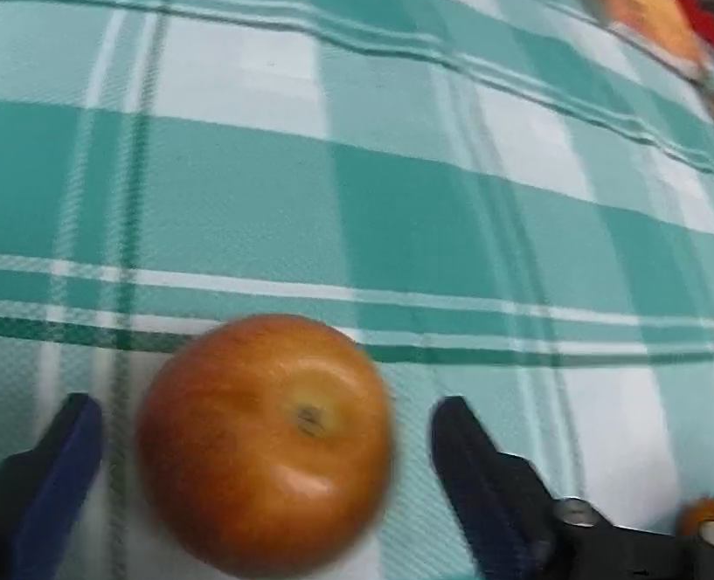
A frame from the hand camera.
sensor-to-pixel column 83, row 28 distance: 21 cm
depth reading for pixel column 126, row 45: 21 cm
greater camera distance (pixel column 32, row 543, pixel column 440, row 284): Pixel column 440, row 284
